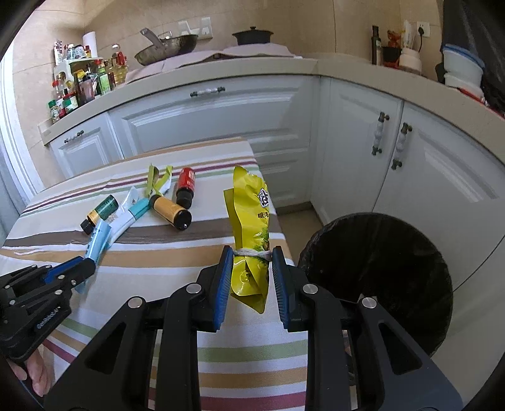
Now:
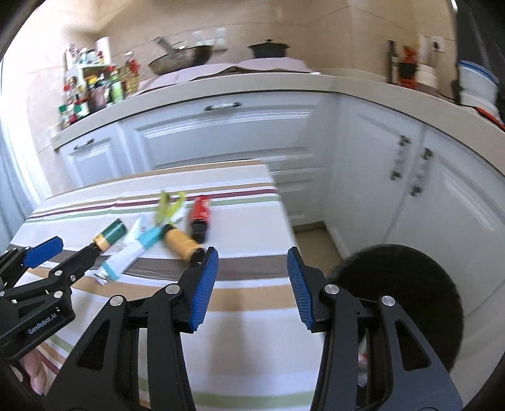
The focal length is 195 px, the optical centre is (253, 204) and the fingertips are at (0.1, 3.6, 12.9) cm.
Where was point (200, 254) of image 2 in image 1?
[186, 215]
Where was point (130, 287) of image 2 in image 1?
[122, 254]
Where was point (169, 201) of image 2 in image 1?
[157, 176]
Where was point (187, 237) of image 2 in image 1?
[173, 203]
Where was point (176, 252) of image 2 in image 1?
[163, 218]
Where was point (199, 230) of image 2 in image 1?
[184, 196]
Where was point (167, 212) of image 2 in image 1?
[155, 185]
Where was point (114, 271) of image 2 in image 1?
[107, 242]
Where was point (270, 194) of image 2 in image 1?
[252, 165]
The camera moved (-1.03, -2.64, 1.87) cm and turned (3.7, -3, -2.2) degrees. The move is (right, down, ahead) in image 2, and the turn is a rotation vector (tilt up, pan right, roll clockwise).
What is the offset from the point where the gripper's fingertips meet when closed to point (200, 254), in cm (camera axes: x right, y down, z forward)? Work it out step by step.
In image 1: (186, 215)
Lens distortion: too large to triangulate
Estimated depth ≈ 18.2 cm
Right of the camera ≈ -5.2 cm
Down from the camera ≈ 4.9 cm
From the fingertips = (right, down, depth) - fingertips = (-5.2, 4.9, 18.2) - (0.1, 3.6, 12.9) = (-5.3, 1.3, 5.3) cm
Is that point where the fingertips would close? no
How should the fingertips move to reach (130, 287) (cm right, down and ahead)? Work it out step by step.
In image 1: (122, 254)
Lens distortion: too large to triangulate
Estimated depth ≈ 16.4 cm
Right of the camera ≈ -13.1 cm
Down from the camera ≈ 8.8 cm
From the fingertips = (right, down, depth) - fingertips = (-13.1, 8.8, 16.4) - (0.1, 3.6, 12.9) = (-13.2, 5.2, 3.5) cm
Is that point where the fingertips would close? no
